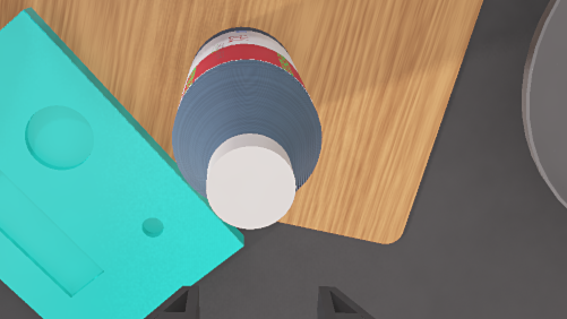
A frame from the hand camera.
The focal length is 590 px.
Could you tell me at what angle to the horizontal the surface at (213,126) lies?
60 deg
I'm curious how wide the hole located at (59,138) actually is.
0.040 m
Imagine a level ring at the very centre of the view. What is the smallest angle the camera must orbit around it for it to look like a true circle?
22 deg
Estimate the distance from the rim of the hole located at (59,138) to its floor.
0.005 m
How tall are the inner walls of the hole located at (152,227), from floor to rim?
0.006 m
